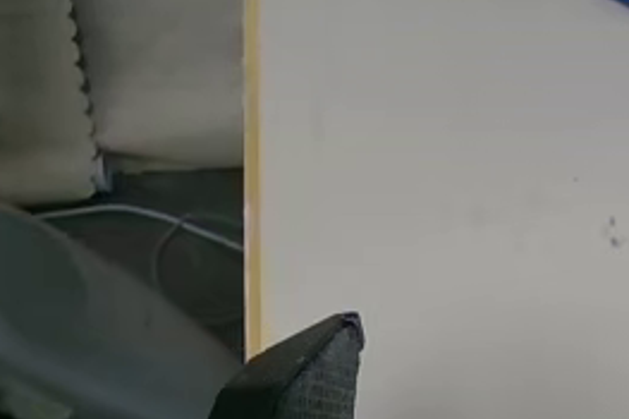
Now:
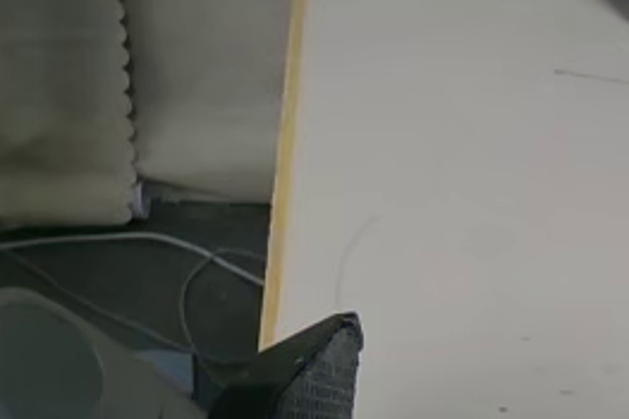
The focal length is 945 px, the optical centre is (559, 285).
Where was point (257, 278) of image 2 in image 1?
[229, 242]
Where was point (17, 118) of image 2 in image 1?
out of view
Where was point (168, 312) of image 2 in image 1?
[142, 280]
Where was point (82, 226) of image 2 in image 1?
[46, 203]
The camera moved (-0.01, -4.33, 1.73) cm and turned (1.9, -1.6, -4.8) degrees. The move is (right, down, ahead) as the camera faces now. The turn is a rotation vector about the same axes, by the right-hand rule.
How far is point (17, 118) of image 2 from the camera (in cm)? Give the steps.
Same point in image 1: out of view, so can't triangulate
Depth ≈ 116.0 cm
